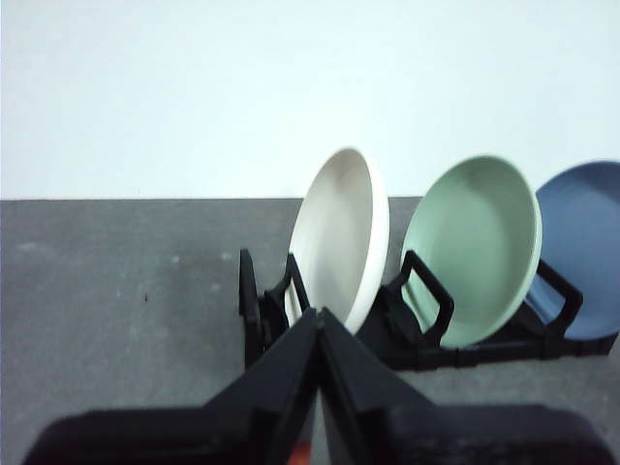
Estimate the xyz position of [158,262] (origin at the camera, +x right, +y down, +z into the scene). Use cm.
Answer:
(-20.3, 3.7, 56.4)

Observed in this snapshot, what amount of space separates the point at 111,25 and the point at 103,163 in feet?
0.65

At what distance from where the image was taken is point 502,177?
1.409 feet

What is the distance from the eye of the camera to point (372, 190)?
34.8cm

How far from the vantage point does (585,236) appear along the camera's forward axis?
20.37 inches

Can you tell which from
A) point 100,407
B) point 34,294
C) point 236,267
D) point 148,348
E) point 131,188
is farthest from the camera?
point 131,188

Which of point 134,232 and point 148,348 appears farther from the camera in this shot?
point 134,232

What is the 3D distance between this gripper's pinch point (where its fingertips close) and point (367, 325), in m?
0.37

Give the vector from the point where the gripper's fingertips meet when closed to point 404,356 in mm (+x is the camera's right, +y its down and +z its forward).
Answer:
(84, 90, 307)

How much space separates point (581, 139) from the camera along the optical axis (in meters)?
0.86

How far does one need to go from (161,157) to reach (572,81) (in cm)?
71.9

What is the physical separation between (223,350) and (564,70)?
737 mm

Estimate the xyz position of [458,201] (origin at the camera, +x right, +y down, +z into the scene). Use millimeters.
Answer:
(161, -35, 501)

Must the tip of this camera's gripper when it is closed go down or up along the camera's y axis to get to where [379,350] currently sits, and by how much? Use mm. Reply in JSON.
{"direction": "down", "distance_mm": 87}

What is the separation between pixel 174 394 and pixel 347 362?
0.34m

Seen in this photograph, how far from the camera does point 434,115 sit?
29.91 inches

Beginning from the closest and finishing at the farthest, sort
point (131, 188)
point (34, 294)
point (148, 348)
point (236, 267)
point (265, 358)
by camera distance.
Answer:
point (265, 358)
point (148, 348)
point (34, 294)
point (236, 267)
point (131, 188)

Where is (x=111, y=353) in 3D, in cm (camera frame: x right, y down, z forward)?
(-19.5, 11.4, 42.0)

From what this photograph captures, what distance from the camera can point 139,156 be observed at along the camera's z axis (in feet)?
2.25

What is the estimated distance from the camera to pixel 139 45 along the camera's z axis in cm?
61.5

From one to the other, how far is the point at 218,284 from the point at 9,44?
42.5 cm

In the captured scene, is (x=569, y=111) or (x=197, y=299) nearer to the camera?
(x=197, y=299)

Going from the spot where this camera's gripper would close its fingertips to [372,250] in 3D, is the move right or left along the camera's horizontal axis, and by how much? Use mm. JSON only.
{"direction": "right", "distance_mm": 40}

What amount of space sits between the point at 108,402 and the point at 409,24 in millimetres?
641

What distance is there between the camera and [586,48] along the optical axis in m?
0.76

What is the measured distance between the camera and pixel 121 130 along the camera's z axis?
0.66 m
